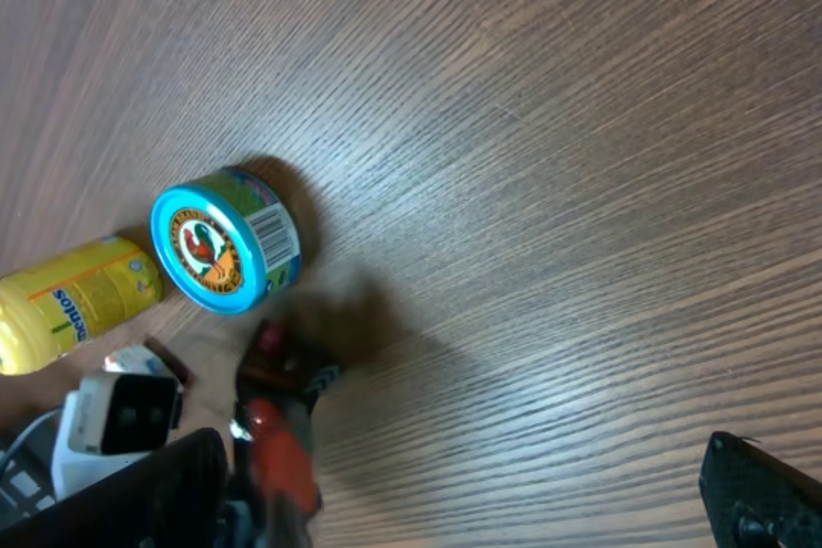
Weighing the teal-lidded can located at [223, 241] against the yellow bottle located at [66, 302], the one closer to the hand is the teal-lidded can.
